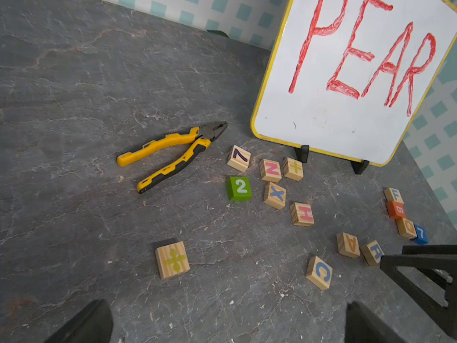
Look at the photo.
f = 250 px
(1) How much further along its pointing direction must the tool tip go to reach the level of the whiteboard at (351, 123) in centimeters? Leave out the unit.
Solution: 37.6
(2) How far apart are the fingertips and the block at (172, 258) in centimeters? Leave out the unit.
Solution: 18.1
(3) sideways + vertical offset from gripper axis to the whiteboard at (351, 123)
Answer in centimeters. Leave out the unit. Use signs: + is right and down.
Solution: (+22.8, +3.4)
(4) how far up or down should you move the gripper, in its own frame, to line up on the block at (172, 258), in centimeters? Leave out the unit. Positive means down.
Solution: +10.5
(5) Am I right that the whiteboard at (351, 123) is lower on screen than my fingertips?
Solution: no
